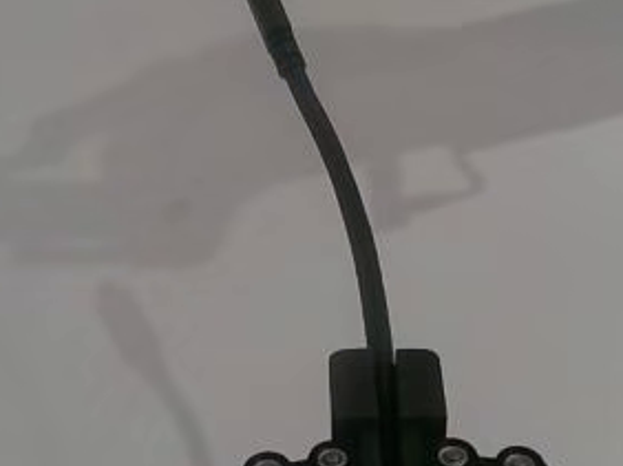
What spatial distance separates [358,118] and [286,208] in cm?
5.1

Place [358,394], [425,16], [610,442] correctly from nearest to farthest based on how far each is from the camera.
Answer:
1. [358,394]
2. [610,442]
3. [425,16]

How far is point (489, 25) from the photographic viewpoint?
1.204ft

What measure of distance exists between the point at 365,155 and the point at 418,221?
0.039 meters

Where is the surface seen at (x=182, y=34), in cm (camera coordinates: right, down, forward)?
(-5.8, -8.9, 40.2)

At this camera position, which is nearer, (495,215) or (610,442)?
(610,442)

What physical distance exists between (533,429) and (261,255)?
0.113m

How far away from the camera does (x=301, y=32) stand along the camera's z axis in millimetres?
384

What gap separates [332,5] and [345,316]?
0.166 metres

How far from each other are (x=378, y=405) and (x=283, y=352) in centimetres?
13.1

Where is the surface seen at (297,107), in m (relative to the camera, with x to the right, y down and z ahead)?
(-0.005, -0.051, 0.356)

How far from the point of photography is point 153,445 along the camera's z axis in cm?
27.2

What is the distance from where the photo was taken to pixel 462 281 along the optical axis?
28.8 centimetres

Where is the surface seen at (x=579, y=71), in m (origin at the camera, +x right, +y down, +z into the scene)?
(0.106, -0.063, 0.342)

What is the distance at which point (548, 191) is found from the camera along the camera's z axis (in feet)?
1.004

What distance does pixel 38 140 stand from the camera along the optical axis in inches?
14.56

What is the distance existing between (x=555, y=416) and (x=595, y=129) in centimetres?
12.0

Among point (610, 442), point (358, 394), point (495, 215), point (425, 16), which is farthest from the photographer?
point (425, 16)

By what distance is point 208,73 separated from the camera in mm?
380

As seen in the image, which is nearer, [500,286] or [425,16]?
[500,286]

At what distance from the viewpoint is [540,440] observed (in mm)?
250

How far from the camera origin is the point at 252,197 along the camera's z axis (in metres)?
0.327

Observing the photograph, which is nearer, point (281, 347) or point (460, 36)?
point (281, 347)
